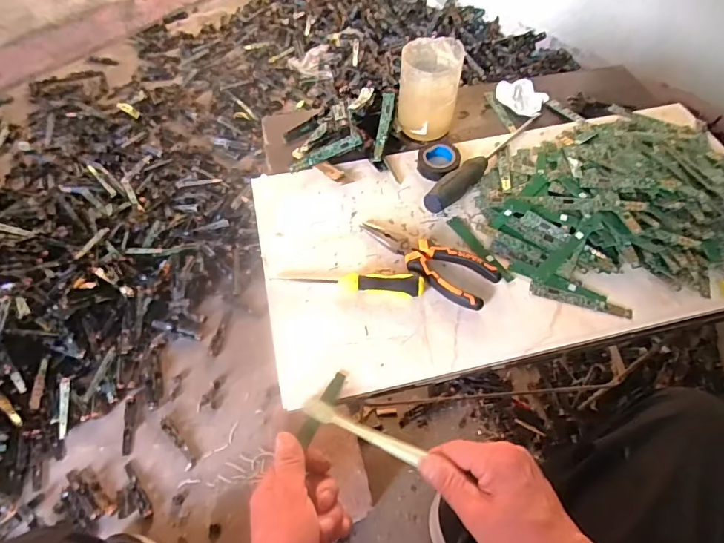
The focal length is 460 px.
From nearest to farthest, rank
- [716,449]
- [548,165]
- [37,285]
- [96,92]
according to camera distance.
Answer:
[716,449]
[548,165]
[37,285]
[96,92]

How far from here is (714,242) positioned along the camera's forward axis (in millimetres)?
471

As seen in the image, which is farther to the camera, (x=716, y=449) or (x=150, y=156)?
(x=150, y=156)

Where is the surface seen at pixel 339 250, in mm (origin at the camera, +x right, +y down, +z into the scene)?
(-24, -23, 495)

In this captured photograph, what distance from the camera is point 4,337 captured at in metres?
0.792

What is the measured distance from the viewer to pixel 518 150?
1.861ft

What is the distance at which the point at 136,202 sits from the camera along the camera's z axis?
1040 mm

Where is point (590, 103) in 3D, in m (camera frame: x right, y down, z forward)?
(0.303, -0.223, 0.610)

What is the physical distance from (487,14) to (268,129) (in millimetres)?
964

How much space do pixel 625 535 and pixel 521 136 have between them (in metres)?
0.442

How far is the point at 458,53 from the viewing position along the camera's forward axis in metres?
0.543

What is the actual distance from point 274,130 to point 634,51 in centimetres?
95.2

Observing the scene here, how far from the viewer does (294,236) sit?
508mm

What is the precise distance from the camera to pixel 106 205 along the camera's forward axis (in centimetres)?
103.4

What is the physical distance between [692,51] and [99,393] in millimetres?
1393

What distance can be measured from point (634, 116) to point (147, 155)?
3.428ft

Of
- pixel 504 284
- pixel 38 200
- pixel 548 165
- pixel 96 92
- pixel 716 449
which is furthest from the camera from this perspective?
pixel 96 92

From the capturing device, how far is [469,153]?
563mm

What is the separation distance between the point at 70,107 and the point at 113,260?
22.05 inches

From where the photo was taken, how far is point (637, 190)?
481mm

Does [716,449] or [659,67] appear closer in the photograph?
[716,449]

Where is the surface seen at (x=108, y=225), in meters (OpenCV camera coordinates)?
(-0.533, -0.098, 0.967)

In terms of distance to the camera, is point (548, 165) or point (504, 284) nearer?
point (504, 284)
